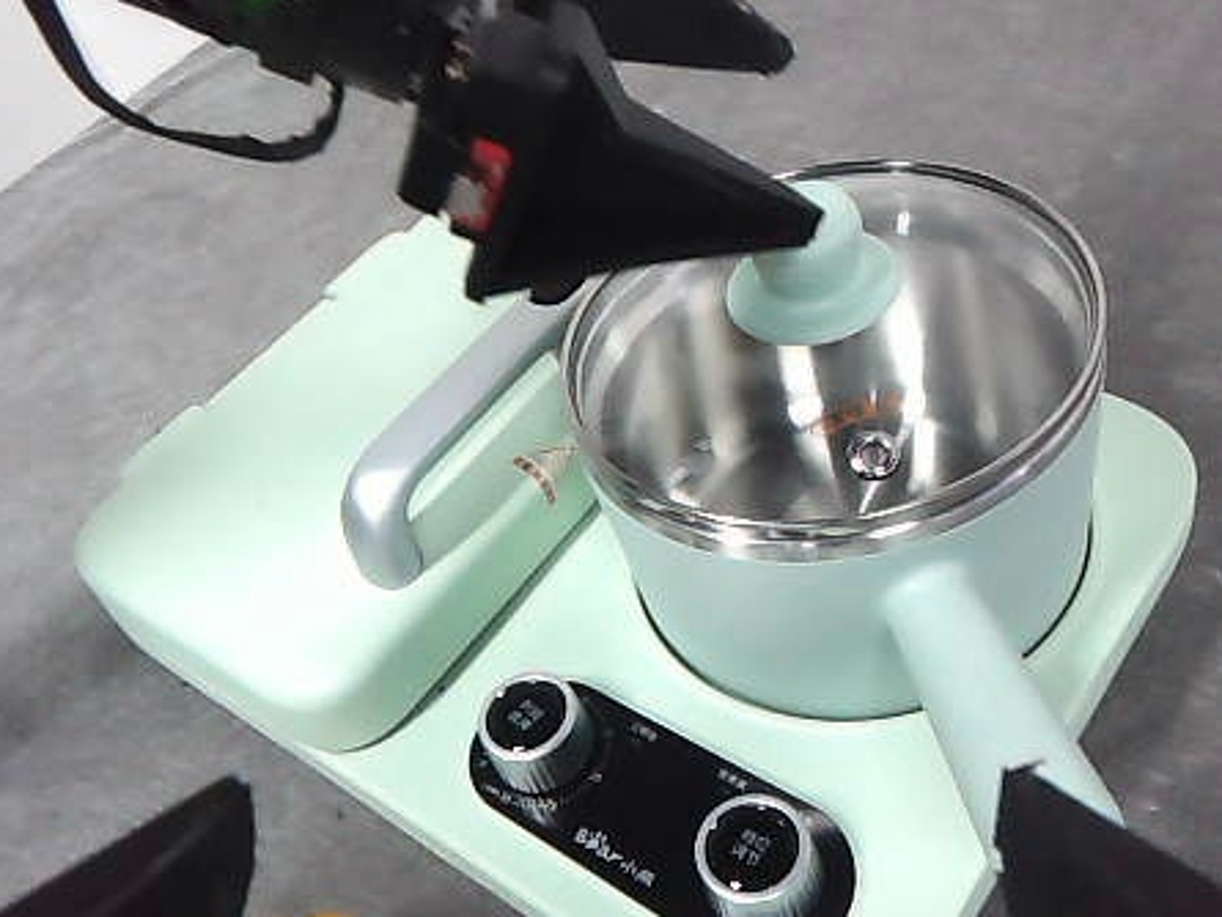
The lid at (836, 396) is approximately 8 centimetres in width.
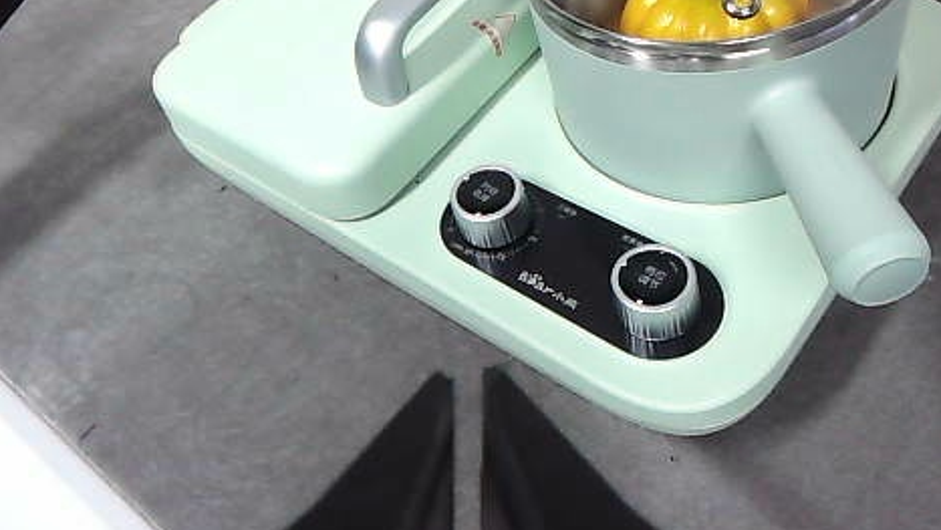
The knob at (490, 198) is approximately 3 centimetres in width.
